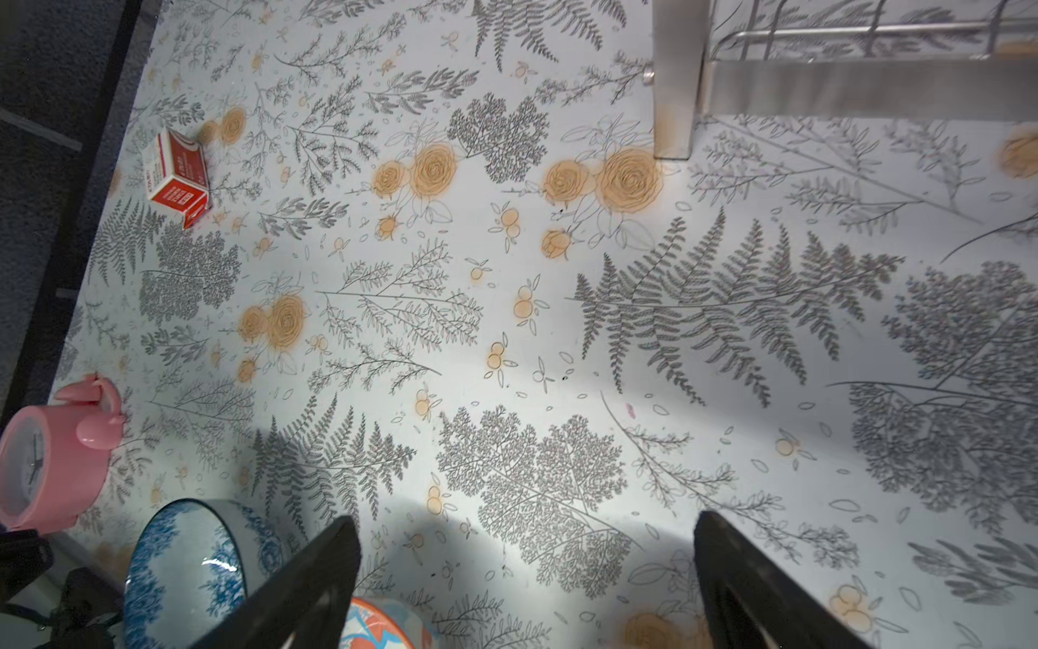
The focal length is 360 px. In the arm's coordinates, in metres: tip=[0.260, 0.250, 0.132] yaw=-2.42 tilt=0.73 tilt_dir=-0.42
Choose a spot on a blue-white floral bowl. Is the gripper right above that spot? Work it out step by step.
Blue-white floral bowl: pixel (207, 553)
Spot straight below the gripper: (600, 462)
Offset right in the image ≈ -0.285 m
Offset up in the image ≈ -0.071 m
Image right, in the arm's axes = (cos(yaw), sin(yaw)) = (cos(-2.42), sin(-2.42)) = (-0.751, -0.661)
Image up, in the arm's axes = (-sin(yaw), cos(yaw)) = (0.661, -0.751)
Move = offset right × image right + offset up × image up = -0.285 × (-0.751, -0.661) + (-0.071) × (0.661, -0.751) = (0.167, 0.242) m
New position = tip + move = (0.260, 0.250) + (0.167, 0.242) = (0.427, 0.492) m
Distance to move = √(0.167² + 0.242²) = 0.294 m
Lined up (within 0.02 m)? 0.294 ≥ 0.02, so no
